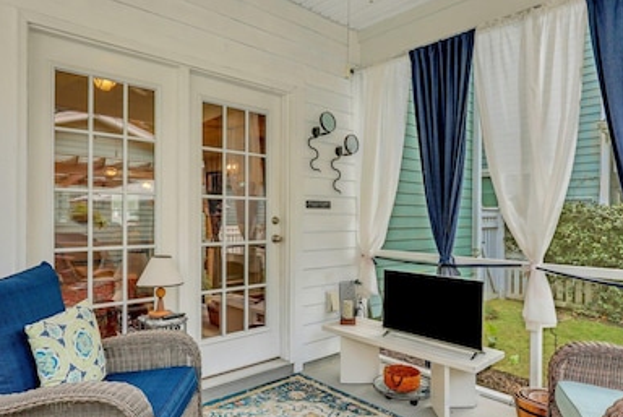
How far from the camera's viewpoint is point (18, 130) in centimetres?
227

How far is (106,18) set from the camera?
2607 millimetres

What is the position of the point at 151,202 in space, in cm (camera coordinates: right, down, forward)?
(-106, -4, 287)

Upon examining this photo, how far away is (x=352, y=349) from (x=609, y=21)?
8.61 ft

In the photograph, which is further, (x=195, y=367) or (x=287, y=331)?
(x=287, y=331)

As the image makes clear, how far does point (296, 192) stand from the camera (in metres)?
3.48

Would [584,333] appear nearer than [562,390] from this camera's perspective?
No

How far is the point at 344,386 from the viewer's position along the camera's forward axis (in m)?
3.12

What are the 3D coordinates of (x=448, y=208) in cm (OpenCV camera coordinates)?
(104, 0, 318)

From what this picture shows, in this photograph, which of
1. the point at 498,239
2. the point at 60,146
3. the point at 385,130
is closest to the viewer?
the point at 60,146

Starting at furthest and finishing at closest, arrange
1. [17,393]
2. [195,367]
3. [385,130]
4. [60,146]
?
[385,130], [60,146], [195,367], [17,393]

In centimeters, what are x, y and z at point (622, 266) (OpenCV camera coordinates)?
(187, 35, 250)

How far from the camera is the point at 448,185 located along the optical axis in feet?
10.4

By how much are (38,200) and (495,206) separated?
298 cm

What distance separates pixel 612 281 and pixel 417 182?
1.63 m

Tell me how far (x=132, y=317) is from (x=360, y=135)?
244 centimetres

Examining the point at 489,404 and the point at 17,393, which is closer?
the point at 17,393

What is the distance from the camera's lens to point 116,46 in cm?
265

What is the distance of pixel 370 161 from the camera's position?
12.4 feet

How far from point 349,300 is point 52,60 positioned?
2.54 metres

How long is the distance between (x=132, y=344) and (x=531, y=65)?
9.37ft

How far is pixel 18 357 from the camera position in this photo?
66.1 inches

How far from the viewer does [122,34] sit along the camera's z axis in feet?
8.74
